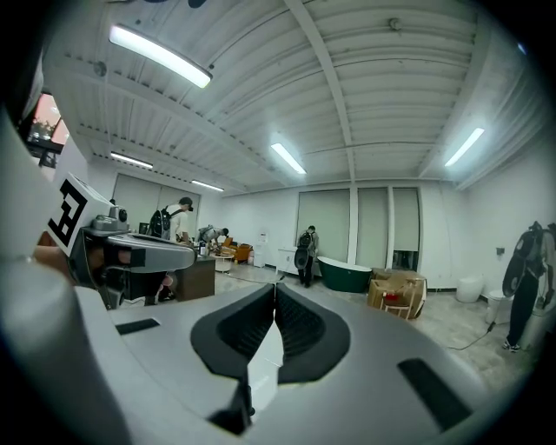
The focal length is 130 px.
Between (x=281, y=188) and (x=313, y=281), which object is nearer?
(x=313, y=281)

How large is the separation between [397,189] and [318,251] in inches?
104.78

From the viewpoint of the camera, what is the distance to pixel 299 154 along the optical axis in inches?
100.53

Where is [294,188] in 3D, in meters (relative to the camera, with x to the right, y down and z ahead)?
(0.561, -0.974, 4.056)

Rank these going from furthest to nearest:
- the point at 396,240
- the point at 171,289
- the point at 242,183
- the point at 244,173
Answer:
1. the point at 242,183
2. the point at 244,173
3. the point at 396,240
4. the point at 171,289

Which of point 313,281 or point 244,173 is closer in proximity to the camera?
point 313,281

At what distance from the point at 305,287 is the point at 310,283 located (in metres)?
0.276

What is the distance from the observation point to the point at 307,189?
3.842 m

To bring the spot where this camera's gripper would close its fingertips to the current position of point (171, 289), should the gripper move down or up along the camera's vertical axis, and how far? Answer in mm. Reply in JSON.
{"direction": "down", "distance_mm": 1028}

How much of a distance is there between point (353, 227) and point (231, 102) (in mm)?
3512

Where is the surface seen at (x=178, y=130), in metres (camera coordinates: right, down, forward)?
(-1.814, -1.620, 1.786)

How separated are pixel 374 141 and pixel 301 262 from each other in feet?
9.006

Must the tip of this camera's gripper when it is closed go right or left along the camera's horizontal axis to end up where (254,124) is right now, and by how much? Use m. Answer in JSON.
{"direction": "left", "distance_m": 0.347}

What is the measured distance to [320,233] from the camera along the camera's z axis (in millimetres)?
3556

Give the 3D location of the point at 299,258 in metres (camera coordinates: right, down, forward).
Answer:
(0.481, 0.868, 2.760)

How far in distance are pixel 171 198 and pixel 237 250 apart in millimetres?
3375

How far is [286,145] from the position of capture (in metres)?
2.313

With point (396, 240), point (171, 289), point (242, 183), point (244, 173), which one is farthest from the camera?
point (242, 183)

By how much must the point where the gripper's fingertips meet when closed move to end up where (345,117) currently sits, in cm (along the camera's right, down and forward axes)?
(89.2, -136.7, 122.6)

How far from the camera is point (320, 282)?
9.636 feet

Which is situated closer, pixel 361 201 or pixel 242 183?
pixel 361 201

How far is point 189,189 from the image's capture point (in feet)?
15.613

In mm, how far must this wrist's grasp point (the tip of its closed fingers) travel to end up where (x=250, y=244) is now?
4751

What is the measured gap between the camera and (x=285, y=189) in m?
4.228

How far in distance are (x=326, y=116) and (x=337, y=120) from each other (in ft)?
0.623

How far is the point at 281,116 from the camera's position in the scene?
5.328 feet

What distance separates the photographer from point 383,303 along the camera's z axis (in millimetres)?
1339
